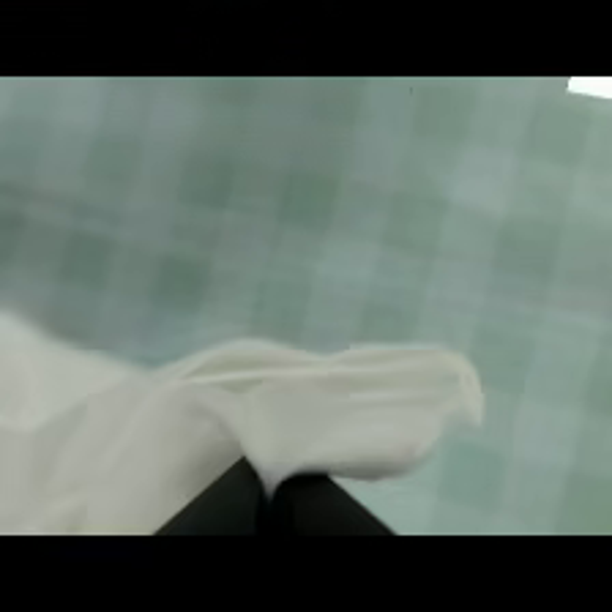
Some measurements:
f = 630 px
- the point at [255, 323] distance from viewpoint: 45.6 centimeters.
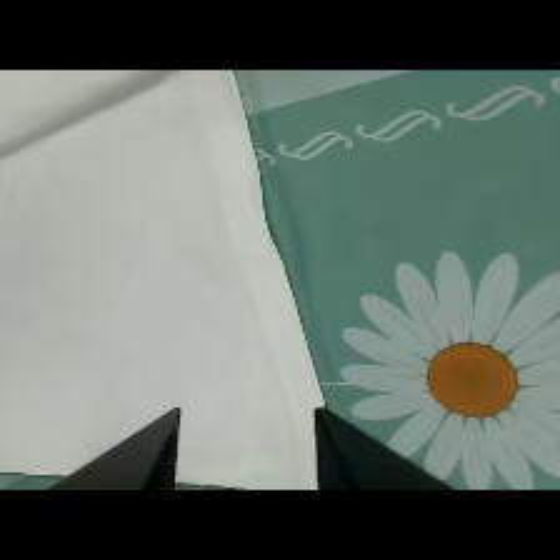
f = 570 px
- the point at [306, 423] distance from viewpoint: 31.2 centimeters.
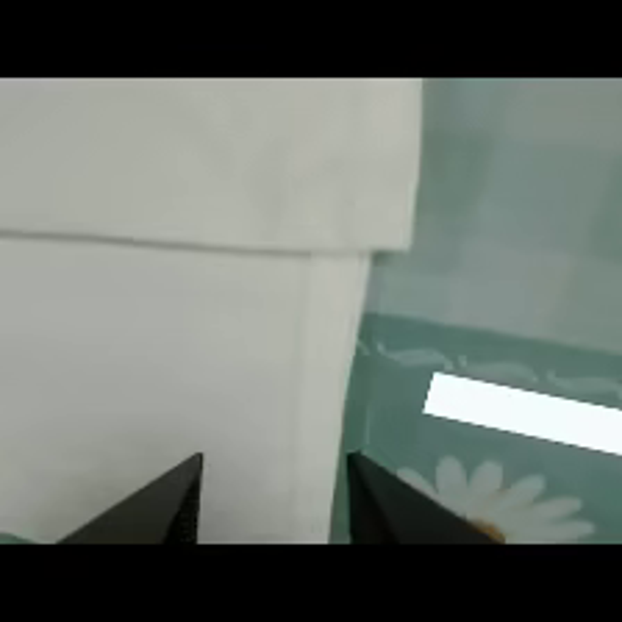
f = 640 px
- the point at [534, 465] distance from viewpoint: 31.5 centimeters.
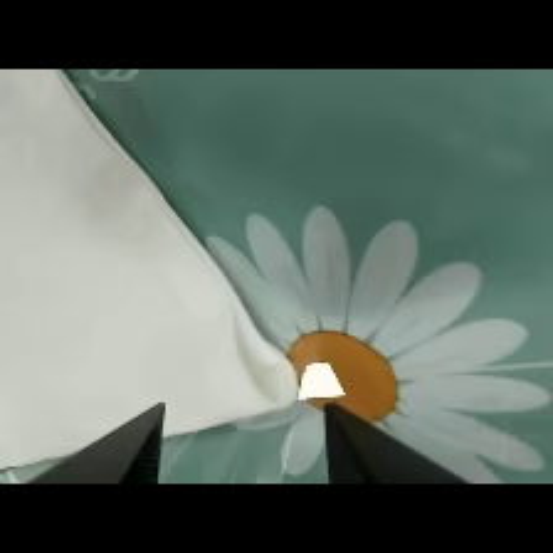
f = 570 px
- the point at [265, 354] distance from viewpoint: 21.6 centimeters.
